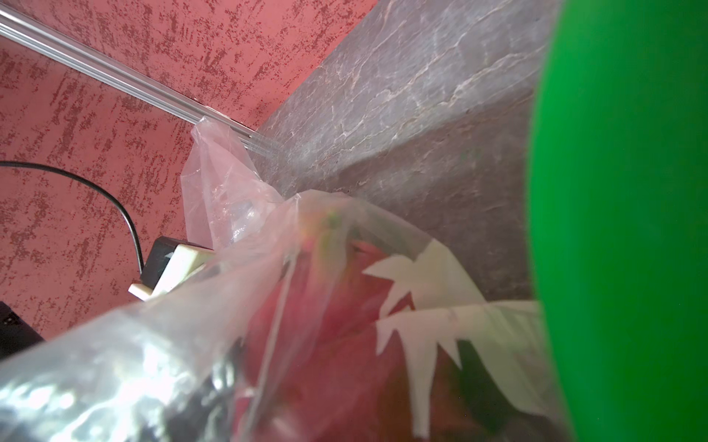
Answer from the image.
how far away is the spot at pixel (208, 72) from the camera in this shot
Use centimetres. I'd estimate 44.9 cm.
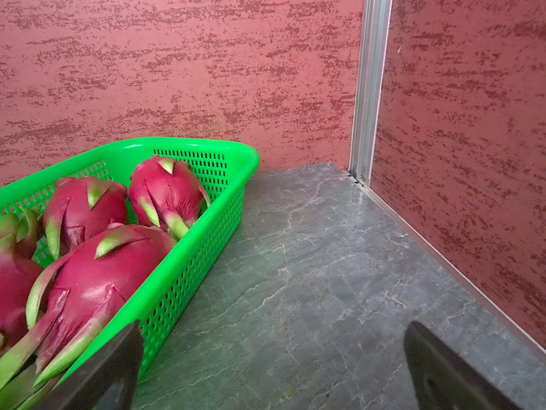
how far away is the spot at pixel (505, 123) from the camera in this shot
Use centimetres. I'd estimate 26.7 cm.
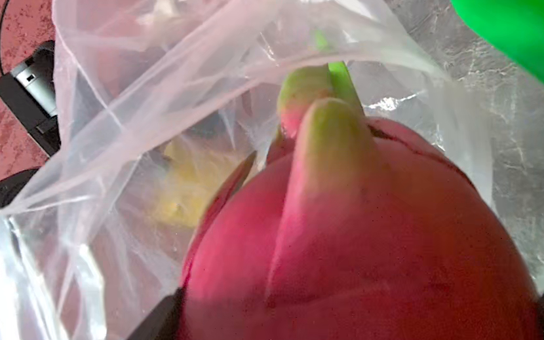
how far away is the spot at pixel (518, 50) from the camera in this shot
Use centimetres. I'd estimate 12.4 cm.
